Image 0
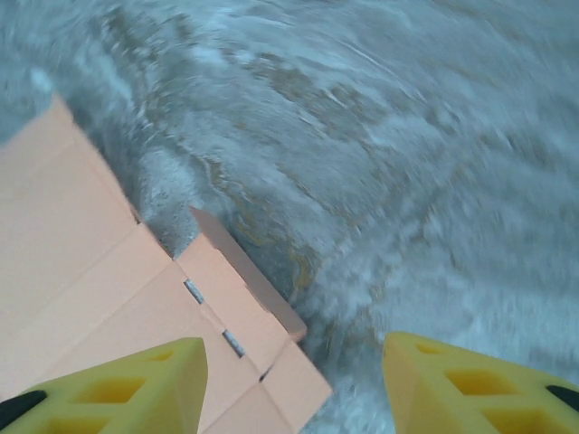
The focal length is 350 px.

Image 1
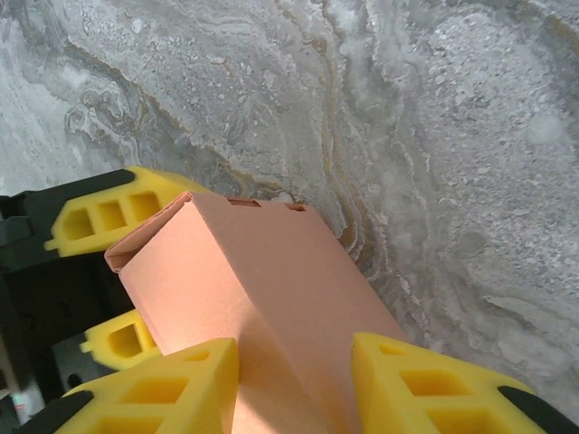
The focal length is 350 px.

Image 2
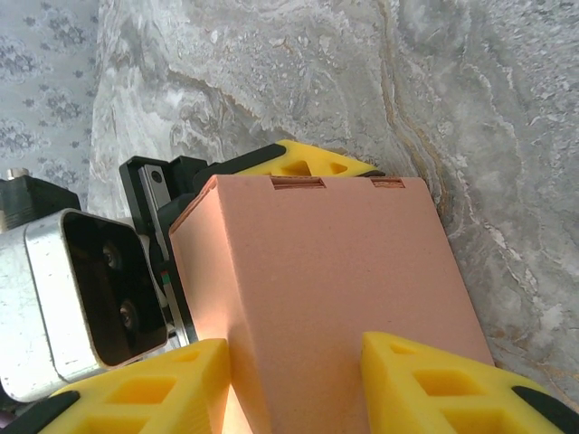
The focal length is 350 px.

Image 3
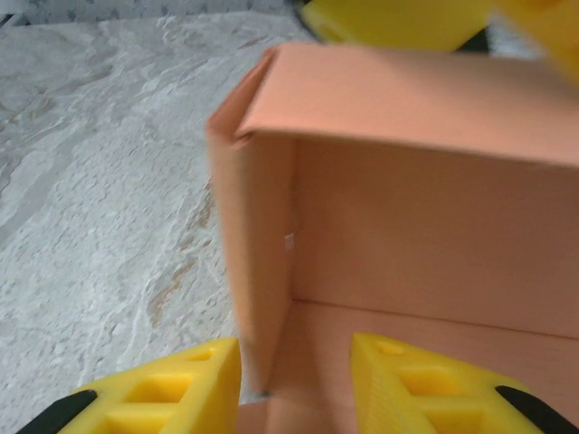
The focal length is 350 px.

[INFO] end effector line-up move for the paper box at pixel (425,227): 40 millimetres right, then 24 millimetres up
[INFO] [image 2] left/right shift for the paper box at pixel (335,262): 12 millimetres right
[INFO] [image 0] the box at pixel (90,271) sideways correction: 148 millimetres left
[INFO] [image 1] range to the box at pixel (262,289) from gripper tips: 19 millimetres
